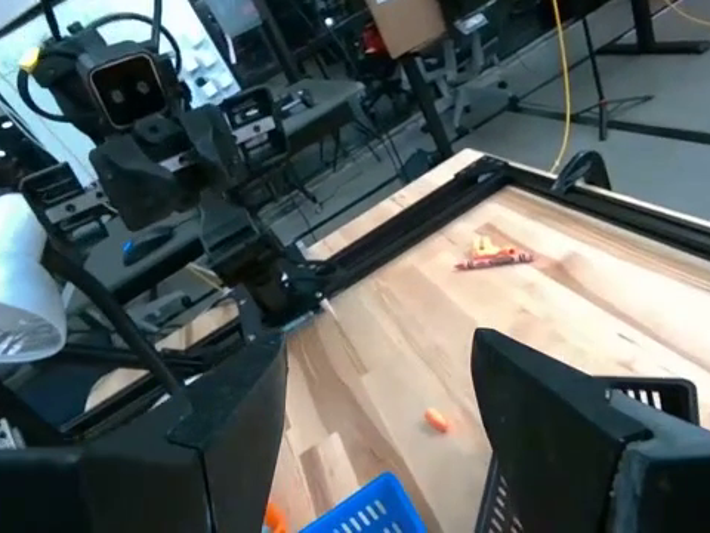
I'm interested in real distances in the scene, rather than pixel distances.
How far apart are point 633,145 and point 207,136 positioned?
238.8cm

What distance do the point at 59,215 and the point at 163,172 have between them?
0.308ft

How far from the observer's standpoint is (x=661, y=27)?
307.4 centimetres

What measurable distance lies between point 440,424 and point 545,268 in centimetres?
21.3

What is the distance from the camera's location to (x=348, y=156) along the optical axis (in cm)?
366.0

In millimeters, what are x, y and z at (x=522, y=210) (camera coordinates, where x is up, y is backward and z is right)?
(72, -621, 216)

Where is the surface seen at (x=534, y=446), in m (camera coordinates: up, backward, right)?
(-0.030, -0.080, 0.030)

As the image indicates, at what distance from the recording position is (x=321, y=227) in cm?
299.6

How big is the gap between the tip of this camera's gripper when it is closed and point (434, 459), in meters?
0.323

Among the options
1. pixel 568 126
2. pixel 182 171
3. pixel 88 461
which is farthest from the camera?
pixel 568 126

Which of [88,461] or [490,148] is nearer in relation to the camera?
[88,461]

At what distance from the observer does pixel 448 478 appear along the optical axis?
0.375 meters

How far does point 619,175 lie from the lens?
2.081 metres

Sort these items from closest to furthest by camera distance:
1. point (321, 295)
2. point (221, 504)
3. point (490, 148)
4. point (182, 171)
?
point (221, 504) < point (182, 171) < point (321, 295) < point (490, 148)

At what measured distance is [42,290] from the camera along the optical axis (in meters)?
0.406

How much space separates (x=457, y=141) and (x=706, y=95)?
1334mm

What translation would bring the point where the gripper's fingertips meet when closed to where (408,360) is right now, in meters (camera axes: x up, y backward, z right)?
(-0.079, -0.391, 0.048)

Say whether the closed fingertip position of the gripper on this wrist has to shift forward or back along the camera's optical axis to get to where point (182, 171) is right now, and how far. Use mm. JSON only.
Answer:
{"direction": "forward", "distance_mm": 233}

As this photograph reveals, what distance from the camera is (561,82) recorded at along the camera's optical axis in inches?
123.21

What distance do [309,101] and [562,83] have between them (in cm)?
263.6

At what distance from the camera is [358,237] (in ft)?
2.518

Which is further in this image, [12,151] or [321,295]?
[12,151]

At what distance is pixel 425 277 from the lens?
0.606 meters

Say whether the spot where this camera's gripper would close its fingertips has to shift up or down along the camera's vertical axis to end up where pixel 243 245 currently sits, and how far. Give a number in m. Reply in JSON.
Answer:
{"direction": "up", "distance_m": 0.045}

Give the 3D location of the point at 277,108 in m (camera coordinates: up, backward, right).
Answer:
(0.126, -0.380, -0.062)

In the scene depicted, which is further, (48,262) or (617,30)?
(617,30)
